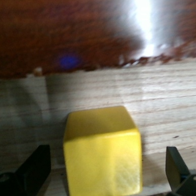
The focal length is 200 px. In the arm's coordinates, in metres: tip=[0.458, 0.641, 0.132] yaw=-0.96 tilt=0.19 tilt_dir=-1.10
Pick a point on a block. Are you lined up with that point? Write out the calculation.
Block: at (102, 157)
Going straight down, the gripper lands at: (109, 151)
Gap right in the picture ≈ -0.009 m
Gap up in the picture ≈ 0.015 m (as if seen from straight overhead; perspective puts the point's pixel below the landing spot)
Picture right, in the arm's axes = (cos(yaw), sin(yaw)) = (cos(-0.96), sin(-0.96)) = (0.574, -0.819)
Picture up, in the arm's axes = (-sin(yaw), cos(yaw)) = (0.819, 0.574)
Move = gap right × picture right + gap up × picture up = -0.009 × (0.574, -0.819) + 0.015 × (0.819, 0.574) = (0.007, 0.016) m
Goal = tip + move = (0.458, 0.641) + (0.007, 0.016) = (0.465, 0.657) m
Distance to move = √(0.007² + 0.016²) = 0.017 m
Lined up (within 0.02 m)? 0.017 < 0.02, so yes
